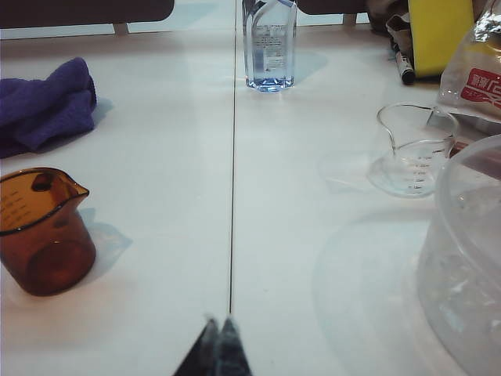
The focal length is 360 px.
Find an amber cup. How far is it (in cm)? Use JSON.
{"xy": [44, 231], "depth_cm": 19.8}
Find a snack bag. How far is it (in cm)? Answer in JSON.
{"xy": [478, 74], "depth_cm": 32.5}
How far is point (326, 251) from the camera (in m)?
0.25
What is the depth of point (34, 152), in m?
0.35
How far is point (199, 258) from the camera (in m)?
0.25
